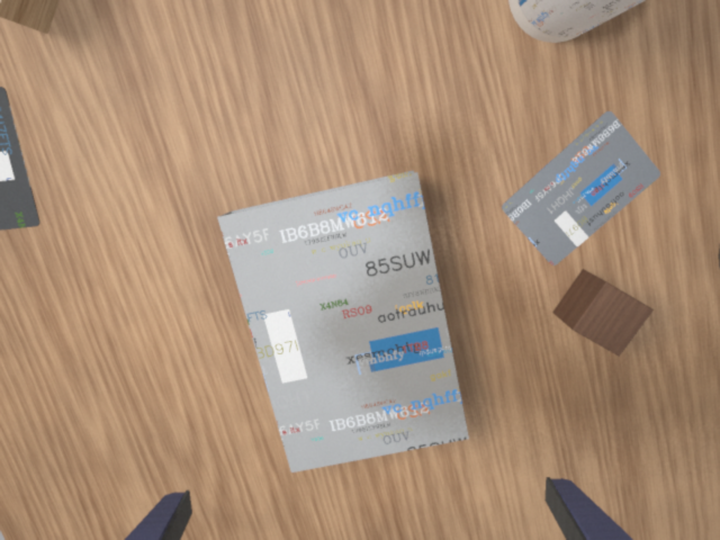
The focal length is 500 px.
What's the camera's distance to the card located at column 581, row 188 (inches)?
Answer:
12.4 in
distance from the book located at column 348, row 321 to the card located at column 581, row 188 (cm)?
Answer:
16.8 cm
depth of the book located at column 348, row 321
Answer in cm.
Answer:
31.0 cm
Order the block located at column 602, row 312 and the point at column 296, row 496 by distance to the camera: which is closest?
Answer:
The block located at column 602, row 312
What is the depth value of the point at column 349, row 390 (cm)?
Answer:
32.1 cm
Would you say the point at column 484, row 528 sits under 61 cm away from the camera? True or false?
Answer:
True
